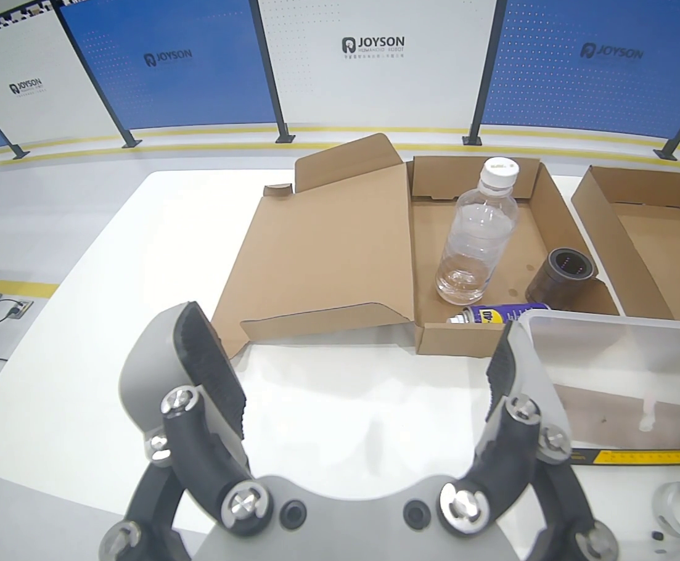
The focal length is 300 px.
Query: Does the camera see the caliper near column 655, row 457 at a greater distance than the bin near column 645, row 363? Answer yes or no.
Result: No
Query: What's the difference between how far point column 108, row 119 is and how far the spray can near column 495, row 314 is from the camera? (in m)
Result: 2.35 m
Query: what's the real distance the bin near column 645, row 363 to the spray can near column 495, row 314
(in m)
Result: 0.18 m
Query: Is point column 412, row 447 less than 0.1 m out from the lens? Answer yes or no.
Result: No
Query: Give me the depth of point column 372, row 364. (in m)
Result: 0.34 m
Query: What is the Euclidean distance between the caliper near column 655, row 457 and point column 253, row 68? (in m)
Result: 2.73 m
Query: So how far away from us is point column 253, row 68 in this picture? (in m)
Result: 2.19 m
